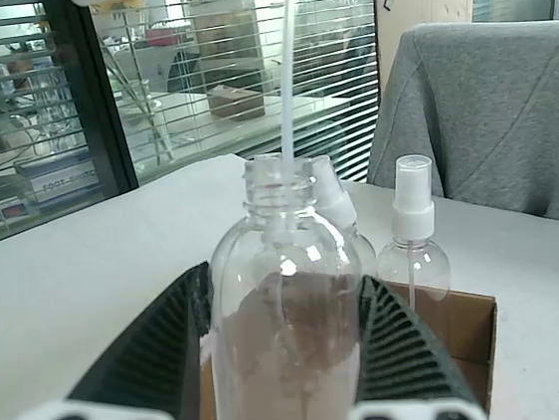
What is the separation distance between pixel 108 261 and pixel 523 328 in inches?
16.92

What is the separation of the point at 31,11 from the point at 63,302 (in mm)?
449

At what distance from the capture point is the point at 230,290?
0.391 ft

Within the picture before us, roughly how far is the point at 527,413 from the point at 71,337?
1.194 ft

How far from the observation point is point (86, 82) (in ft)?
2.312

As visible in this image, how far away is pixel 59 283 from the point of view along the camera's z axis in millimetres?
507

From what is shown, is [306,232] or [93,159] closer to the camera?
[306,232]

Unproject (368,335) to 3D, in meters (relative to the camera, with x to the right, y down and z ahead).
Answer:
(0.020, 0.028, 0.102)

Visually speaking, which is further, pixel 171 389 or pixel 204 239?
pixel 204 239

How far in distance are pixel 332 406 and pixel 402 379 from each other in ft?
0.130

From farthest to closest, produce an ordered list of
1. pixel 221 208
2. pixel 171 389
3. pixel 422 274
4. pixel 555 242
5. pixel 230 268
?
pixel 221 208
pixel 555 242
pixel 422 274
pixel 230 268
pixel 171 389

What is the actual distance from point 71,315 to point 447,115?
0.432 metres

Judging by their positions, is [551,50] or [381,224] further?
[381,224]

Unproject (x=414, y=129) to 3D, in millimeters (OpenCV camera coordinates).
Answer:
(152, -90, 510)

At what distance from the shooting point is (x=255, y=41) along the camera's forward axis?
922mm

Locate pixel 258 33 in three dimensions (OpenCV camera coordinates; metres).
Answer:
(-0.044, -0.361, 0.922)

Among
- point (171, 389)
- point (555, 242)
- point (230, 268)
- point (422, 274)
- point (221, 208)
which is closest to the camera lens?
point (171, 389)

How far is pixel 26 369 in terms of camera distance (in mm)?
379

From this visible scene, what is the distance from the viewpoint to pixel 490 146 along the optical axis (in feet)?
1.479

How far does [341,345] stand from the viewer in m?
0.119

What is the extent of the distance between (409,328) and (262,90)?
2.984ft

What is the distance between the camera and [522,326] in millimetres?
334

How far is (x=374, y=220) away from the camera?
0.521m
